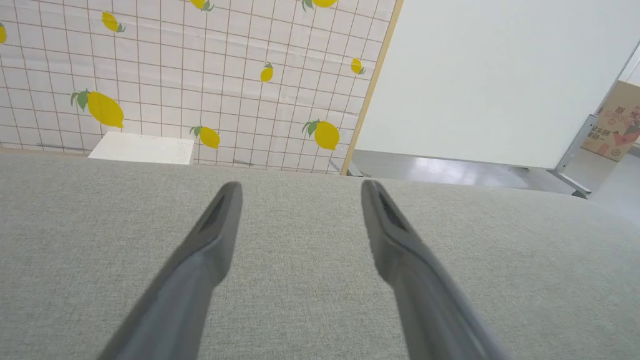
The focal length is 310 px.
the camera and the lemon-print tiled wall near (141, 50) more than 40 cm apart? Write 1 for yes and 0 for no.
1
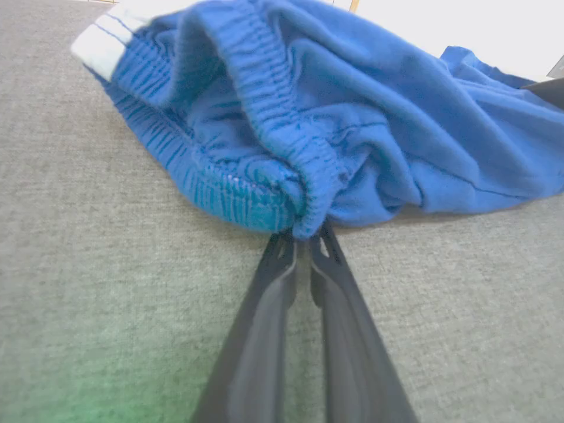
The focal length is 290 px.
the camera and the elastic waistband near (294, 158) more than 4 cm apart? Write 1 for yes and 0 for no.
1
